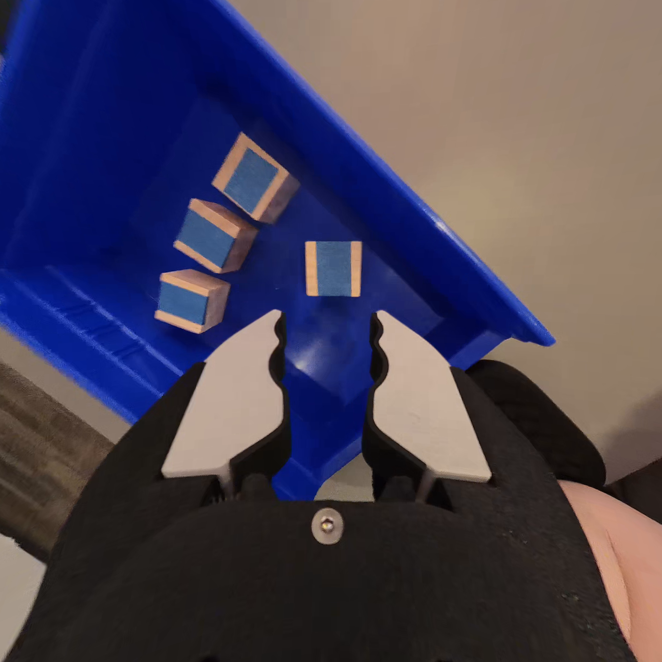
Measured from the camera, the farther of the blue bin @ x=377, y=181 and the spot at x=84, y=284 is the spot at x=84, y=284.
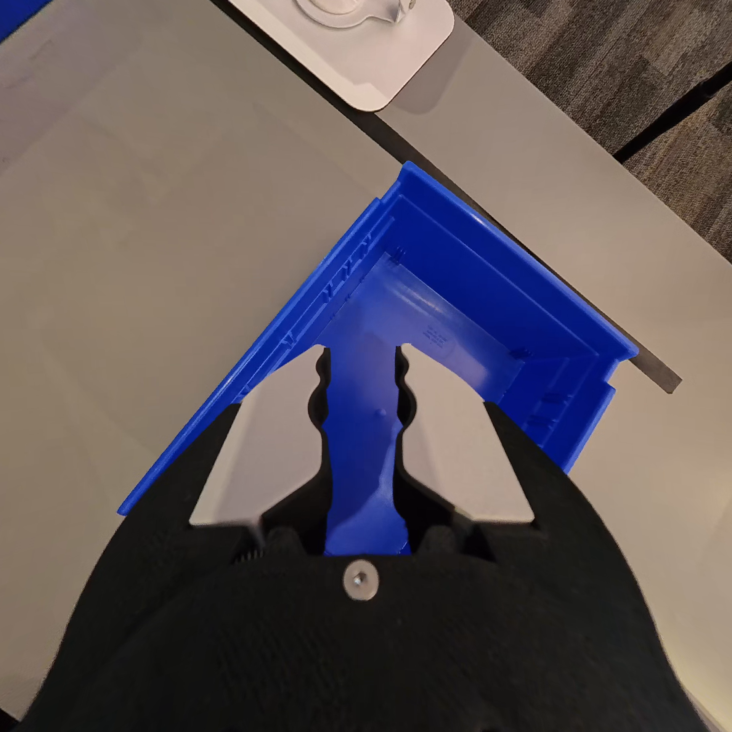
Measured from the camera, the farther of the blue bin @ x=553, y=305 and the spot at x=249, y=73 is the spot at x=249, y=73.
